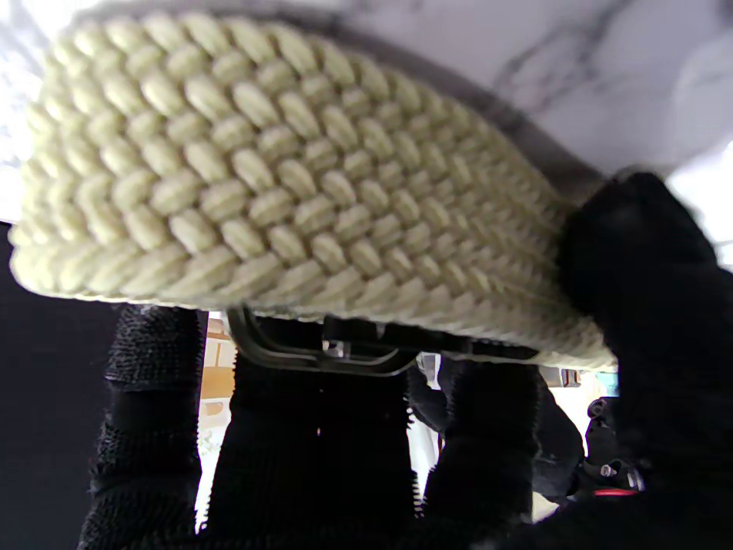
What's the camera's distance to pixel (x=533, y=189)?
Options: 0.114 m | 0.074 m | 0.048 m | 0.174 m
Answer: 0.074 m
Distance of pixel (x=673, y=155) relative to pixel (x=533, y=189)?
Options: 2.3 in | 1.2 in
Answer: 1.2 in
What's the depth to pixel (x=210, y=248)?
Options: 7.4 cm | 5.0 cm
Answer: 5.0 cm
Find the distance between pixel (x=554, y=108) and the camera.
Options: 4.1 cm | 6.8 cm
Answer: 6.8 cm
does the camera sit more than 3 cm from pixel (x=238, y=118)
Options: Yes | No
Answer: Yes
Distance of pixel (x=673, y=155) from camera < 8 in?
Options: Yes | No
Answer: Yes
